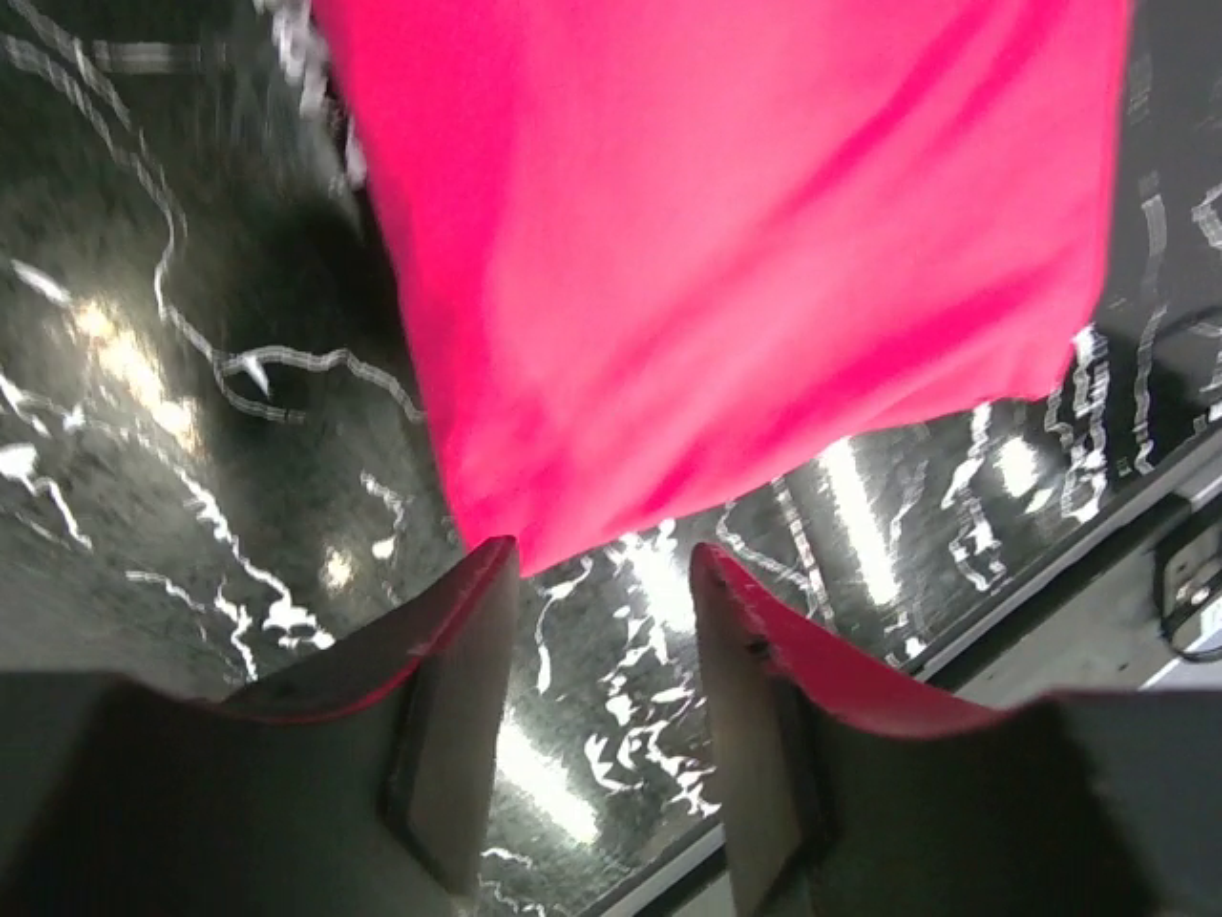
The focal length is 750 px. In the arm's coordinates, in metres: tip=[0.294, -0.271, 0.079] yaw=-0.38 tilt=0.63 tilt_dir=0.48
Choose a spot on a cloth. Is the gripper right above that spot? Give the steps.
Cloth: at (707, 239)
Going straight down, the gripper lands at: (531, 479)
Error right in the image: about 0.044 m
Error up in the image: about 0.057 m
Image right, in the arm's axes = (cos(yaw), sin(yaw)) = (cos(-0.38), sin(-0.38)) = (0.929, -0.371)
Image up, in the arm's axes = (-sin(yaw), cos(yaw)) = (0.371, 0.929)
Move = error right * image right + error up * image up = 0.044 * (0.929, -0.371) + 0.057 * (0.371, 0.929) = (0.062, 0.037) m
Goal = tip + move = (0.294, -0.271) + (0.062, 0.037) = (0.356, -0.234) m
Length of the move = sqrt(0.062^2 + 0.037^2) = 0.072 m
Lined up (within 0.02 m)? 0.072 >= 0.02, so no
